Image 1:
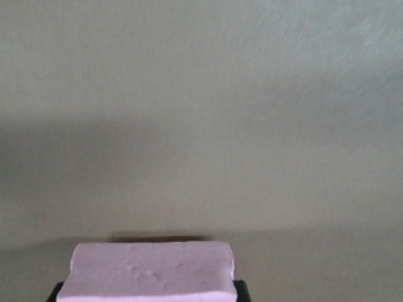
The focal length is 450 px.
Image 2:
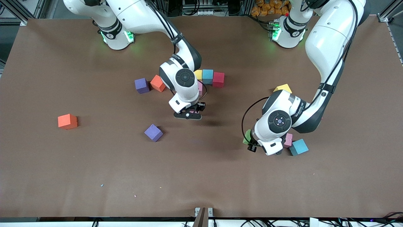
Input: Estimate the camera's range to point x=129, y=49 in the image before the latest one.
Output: 19.3 centimeters
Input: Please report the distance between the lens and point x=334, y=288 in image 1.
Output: 21.8 centimeters
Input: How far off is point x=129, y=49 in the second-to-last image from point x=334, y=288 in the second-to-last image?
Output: 14.7 centimeters
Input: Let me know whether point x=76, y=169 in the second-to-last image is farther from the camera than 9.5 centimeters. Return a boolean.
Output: true
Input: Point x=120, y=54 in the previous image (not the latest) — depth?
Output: 19.3 centimeters
